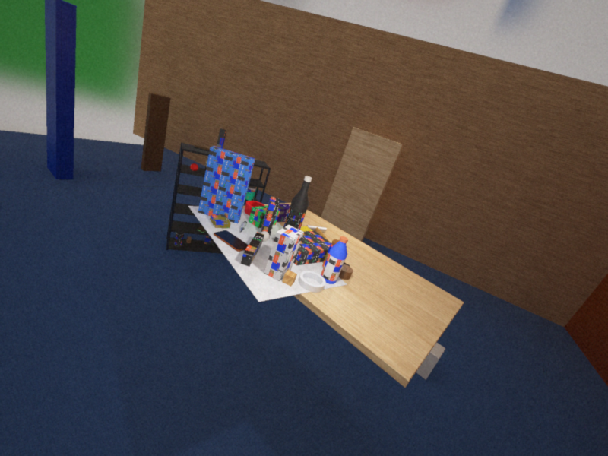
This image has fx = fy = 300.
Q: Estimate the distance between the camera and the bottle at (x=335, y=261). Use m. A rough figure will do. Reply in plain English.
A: I'd estimate 1.1 m.
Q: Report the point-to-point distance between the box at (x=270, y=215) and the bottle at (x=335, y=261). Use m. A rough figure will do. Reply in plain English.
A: Roughly 0.4 m in a straight line.
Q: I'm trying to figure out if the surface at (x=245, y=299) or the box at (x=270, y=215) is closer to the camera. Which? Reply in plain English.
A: The box at (x=270, y=215), by the look of it.
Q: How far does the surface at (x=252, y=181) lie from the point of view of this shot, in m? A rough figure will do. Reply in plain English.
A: Looks like 2.6 m.
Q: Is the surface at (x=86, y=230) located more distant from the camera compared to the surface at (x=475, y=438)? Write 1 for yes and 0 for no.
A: 1
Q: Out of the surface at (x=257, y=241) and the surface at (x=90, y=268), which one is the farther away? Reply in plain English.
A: The surface at (x=90, y=268), it's more distant.
